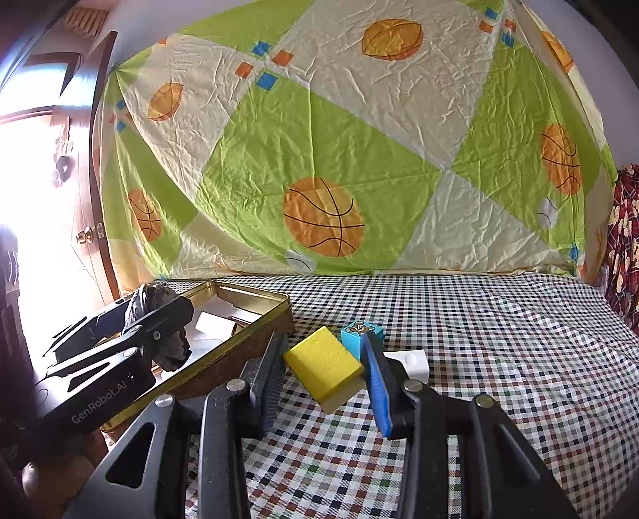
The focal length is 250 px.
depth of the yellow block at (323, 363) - 9.8 cm
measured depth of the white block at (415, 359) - 22.2 cm
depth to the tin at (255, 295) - 36.8 cm
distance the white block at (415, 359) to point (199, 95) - 65.8 cm
